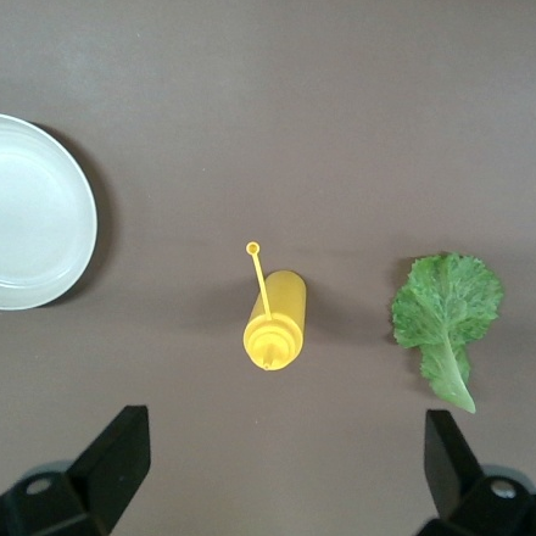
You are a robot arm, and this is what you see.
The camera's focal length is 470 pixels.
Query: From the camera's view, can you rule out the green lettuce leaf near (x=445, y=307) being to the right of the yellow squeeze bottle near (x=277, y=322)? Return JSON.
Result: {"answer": "no"}
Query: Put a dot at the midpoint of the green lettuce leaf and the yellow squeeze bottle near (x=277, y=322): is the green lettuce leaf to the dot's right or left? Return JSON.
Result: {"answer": "right"}
